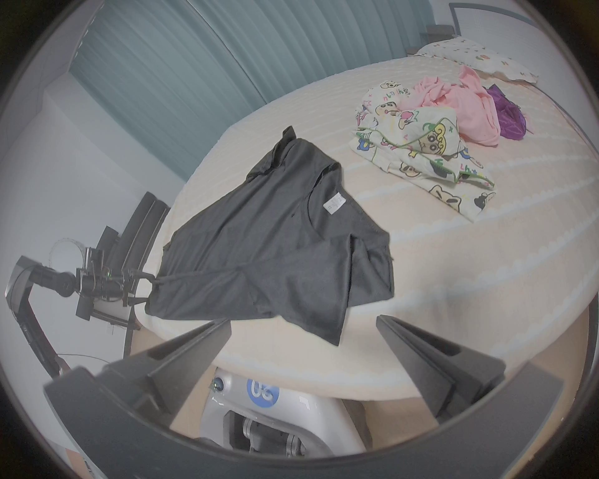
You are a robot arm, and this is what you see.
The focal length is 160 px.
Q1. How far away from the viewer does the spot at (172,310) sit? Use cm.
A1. 29.2 centimeters

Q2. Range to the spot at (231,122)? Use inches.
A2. 55.2 inches

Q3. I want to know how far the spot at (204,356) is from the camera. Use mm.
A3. 60 millimeters

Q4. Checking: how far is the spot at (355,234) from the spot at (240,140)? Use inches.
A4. 30.5 inches

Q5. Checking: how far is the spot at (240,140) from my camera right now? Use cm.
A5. 69.0 centimeters

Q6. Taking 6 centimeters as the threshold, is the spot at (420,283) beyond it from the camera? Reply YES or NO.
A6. YES

